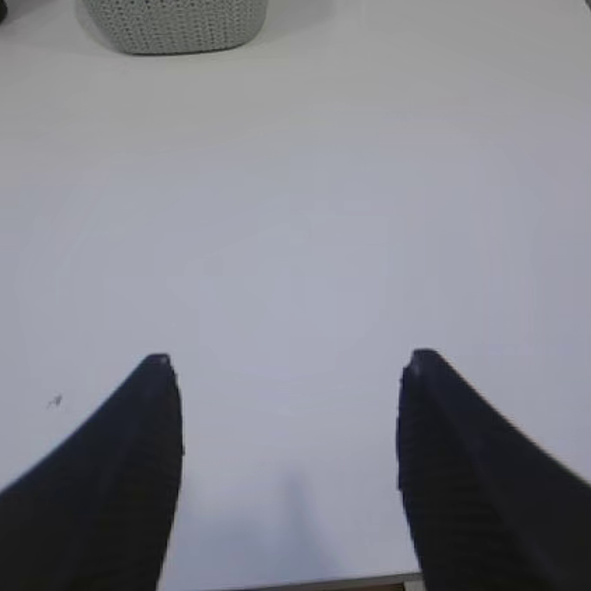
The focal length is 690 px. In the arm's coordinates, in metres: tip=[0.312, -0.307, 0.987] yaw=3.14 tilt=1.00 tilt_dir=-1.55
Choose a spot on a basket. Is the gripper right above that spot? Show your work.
Basket: pixel (209, 7)
Spot straight below the gripper: (297, 558)
Offset right in the picture ≈ -0.053 m
Offset up in the picture ≈ 0.364 m
Picture right, in the arm's axes = (cos(yaw), sin(yaw)) = (cos(3.14), sin(3.14)) = (-1.000, 0.002)
Picture up, in the arm's axes = (-sin(yaw), cos(yaw)) = (-0.002, -1.000)
Move = offset right * picture right + offset up * picture up = -0.053 * (-1.000, 0.002) + 0.364 * (-0.002, -1.000) = (0.052, -0.364) m
New position = tip + move = (0.312, -0.307) + (0.052, -0.364) = (0.364, -0.671) m
Distance to move = sqrt(0.052^2 + (-0.364)^2) = 0.368 m
Lined up (within 0.02 m)? 0.368 >= 0.02, so no
